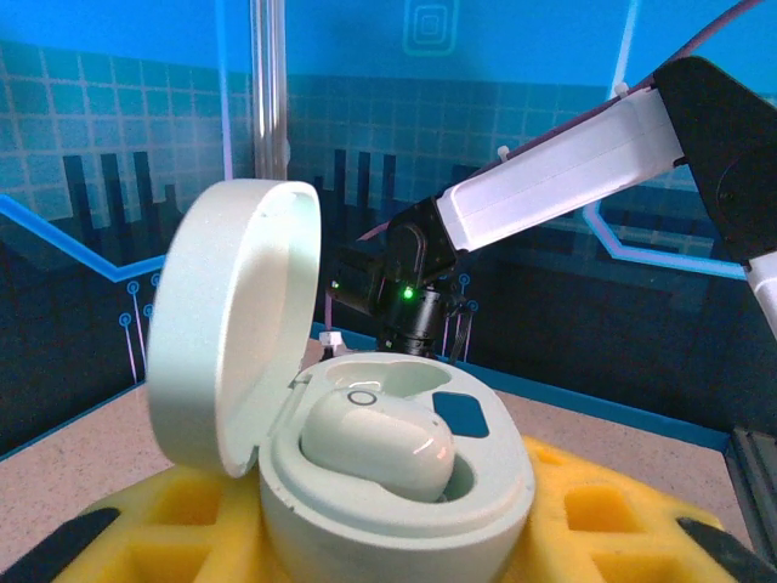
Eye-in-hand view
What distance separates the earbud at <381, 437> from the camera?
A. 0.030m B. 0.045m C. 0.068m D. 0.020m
C. 0.068m

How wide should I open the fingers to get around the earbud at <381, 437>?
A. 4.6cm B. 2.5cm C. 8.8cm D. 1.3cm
D. 1.3cm

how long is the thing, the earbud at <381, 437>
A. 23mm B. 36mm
A. 23mm

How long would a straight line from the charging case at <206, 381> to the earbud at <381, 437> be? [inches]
1.0in

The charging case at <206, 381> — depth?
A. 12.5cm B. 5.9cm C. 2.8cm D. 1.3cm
B. 5.9cm

